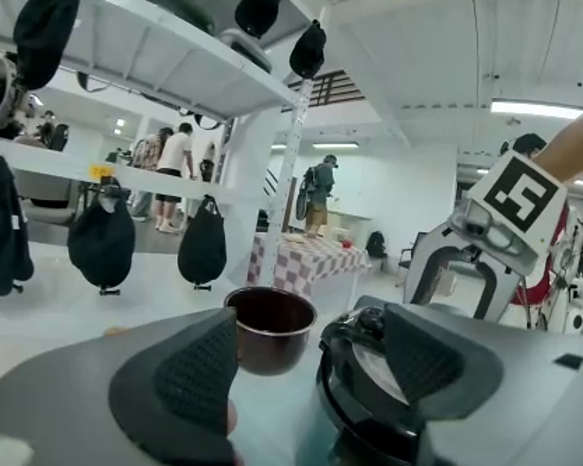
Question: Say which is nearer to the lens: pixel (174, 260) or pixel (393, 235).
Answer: pixel (174, 260)

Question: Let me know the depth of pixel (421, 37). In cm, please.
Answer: 130 cm

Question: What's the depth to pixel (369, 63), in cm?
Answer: 194 cm

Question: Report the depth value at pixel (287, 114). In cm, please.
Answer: 441 cm

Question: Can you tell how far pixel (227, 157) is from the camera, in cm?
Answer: 118 cm

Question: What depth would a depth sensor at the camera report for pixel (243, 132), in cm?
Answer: 110 cm

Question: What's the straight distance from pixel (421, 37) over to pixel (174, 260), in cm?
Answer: 276 cm

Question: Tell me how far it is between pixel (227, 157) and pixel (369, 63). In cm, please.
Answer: 219 cm

